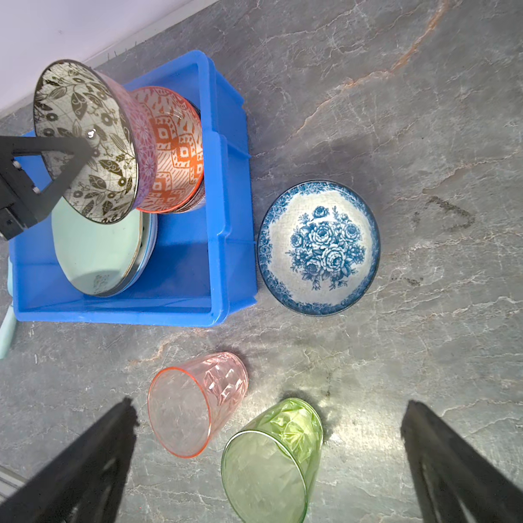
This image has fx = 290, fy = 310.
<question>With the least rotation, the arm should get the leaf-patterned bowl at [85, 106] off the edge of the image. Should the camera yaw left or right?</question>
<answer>right</answer>
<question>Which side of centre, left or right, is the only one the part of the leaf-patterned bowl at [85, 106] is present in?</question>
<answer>left</answer>
